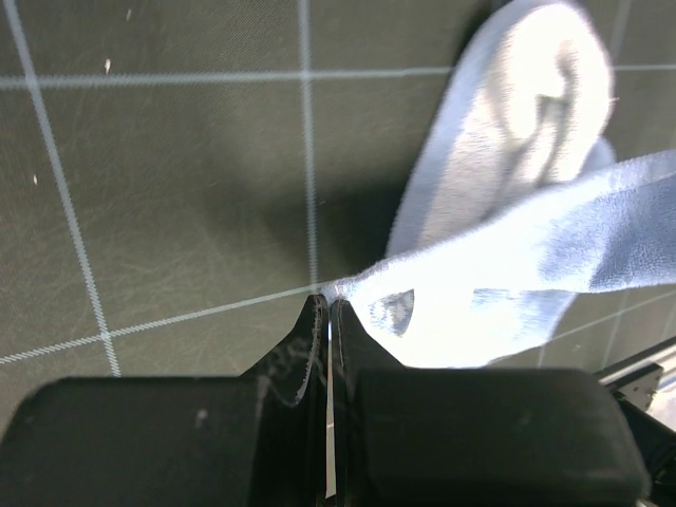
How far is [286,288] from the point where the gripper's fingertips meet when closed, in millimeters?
78

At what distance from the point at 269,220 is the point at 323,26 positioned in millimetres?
91

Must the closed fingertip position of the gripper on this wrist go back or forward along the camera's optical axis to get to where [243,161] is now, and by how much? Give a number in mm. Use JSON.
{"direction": "forward", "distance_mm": 39}

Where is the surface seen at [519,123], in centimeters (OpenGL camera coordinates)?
(9.5, 7.0, -21.8)

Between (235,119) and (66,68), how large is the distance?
63 millimetres

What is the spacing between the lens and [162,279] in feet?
0.628

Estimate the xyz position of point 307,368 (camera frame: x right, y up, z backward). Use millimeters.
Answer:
(-6, -22, -83)

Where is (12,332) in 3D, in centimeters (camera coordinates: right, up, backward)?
(-13.7, -3.2, -17.2)

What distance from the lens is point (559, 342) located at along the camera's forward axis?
14.56 inches

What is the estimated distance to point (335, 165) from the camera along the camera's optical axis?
209 millimetres

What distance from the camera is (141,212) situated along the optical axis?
0.177m

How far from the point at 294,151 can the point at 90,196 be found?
0.291ft

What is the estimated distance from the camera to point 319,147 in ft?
0.662

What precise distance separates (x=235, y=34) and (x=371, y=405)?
17.4 cm

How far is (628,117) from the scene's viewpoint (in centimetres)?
29.6

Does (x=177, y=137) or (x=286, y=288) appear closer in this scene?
(x=177, y=137)

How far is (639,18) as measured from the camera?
26.4 centimetres

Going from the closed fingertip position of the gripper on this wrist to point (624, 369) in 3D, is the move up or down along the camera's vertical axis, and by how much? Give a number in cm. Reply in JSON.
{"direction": "down", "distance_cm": 10.6}

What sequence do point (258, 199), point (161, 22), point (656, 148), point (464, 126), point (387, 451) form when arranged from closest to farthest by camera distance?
point (387, 451) → point (161, 22) → point (258, 199) → point (464, 126) → point (656, 148)

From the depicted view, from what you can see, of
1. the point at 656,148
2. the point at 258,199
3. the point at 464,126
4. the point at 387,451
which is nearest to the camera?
the point at 387,451

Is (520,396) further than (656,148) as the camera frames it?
No

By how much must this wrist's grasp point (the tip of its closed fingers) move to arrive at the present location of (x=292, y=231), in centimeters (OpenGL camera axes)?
(-2.1, 3.0, -6.3)

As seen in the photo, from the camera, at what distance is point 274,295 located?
221mm

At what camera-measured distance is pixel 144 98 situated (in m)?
0.162

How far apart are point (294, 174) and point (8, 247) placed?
0.120 meters

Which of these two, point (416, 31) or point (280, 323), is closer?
point (416, 31)

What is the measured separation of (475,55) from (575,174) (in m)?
0.084
